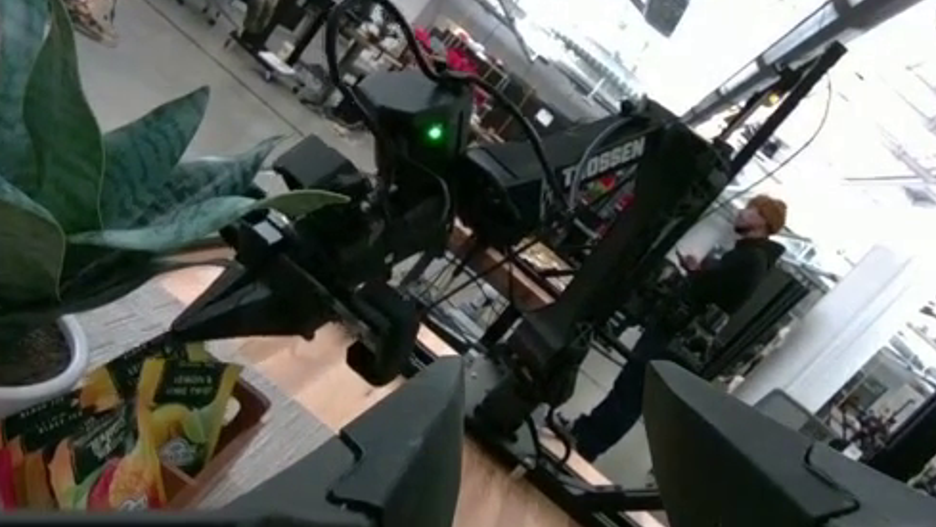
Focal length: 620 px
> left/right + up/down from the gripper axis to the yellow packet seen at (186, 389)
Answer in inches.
It's 8.0 in left and 5.1 in down in the gripper's frame.
